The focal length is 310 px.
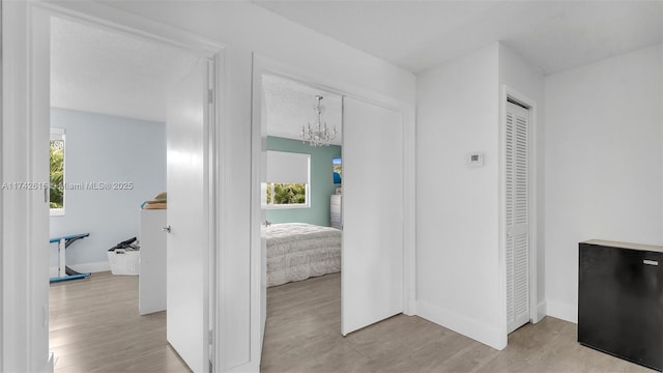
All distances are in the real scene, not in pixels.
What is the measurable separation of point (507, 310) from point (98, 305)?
4.07m

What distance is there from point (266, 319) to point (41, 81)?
2424 millimetres

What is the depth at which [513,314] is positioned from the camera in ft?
8.98

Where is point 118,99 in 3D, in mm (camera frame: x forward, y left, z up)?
(4117, 2810, 1142)

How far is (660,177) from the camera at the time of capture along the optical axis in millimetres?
2521

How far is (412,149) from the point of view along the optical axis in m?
3.15

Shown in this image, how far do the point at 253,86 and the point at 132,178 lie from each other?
4086mm

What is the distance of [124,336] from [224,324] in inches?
54.6

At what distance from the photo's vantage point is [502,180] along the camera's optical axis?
251cm

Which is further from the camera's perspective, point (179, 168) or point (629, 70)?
point (629, 70)

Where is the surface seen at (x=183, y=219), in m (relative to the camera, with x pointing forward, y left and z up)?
(2.14, 1.01, -0.22)

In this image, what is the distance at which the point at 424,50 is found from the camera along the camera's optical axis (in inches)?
105

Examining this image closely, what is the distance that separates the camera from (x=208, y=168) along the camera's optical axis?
189 centimetres

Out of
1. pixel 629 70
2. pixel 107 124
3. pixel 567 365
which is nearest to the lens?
pixel 567 365

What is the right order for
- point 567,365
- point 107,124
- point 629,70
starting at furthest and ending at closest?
point 107,124, point 629,70, point 567,365

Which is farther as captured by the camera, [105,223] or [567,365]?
[105,223]

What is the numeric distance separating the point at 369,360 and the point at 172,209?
6.00ft

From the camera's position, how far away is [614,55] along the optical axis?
8.94 ft

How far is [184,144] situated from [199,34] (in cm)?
72

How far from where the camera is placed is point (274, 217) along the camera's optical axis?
6777 millimetres

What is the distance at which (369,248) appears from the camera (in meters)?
2.86

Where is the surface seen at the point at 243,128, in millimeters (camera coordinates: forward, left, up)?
(2000, 561, 369)

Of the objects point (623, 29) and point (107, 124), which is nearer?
point (623, 29)
